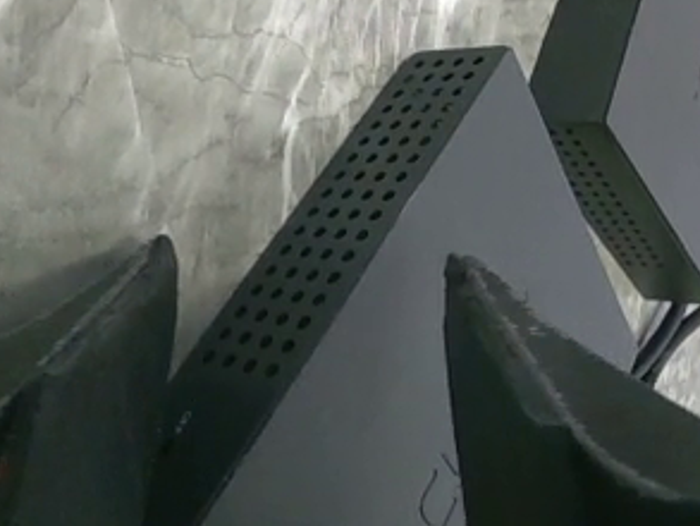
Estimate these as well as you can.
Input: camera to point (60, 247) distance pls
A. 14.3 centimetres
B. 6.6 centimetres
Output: A
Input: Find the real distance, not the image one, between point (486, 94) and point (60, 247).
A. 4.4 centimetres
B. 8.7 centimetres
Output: B
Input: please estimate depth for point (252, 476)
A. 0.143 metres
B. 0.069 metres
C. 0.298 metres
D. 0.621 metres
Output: A
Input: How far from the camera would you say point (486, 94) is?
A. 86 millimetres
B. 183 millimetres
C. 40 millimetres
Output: B
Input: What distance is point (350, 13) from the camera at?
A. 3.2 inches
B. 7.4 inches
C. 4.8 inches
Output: B
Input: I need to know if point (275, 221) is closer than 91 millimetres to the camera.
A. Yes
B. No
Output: B
